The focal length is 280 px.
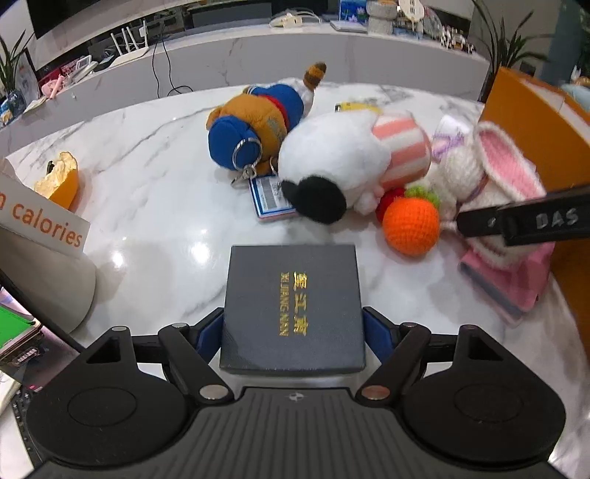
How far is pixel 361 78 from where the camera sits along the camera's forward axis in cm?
107.6

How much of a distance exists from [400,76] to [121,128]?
4.035 feet

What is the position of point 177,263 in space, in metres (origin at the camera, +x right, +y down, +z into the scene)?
(-0.090, 0.012, 0.195)

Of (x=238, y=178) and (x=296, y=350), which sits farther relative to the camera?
(x=238, y=178)

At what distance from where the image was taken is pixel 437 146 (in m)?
0.184

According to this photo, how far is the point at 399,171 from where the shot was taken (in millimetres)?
172

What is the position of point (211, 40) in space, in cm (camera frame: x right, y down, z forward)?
(-36.4, -88.1, 88.3)

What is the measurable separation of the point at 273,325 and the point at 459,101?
1.501 feet

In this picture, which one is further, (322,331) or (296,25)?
(296,25)

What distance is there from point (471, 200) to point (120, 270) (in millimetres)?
274

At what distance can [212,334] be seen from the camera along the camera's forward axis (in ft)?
0.379

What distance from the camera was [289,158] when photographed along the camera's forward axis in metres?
0.174

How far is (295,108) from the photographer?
242 mm

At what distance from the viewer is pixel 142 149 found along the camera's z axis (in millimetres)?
279

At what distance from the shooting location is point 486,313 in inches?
6.61

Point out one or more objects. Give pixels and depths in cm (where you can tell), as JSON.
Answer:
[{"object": "marble table", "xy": [155, 206], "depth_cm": 22.7}, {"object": "dark grey gift box", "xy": [293, 305], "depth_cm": 13.3}, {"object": "paper bag", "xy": [40, 235]}]

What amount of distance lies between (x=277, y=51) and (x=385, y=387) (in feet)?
4.085

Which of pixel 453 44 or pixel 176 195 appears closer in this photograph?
pixel 176 195
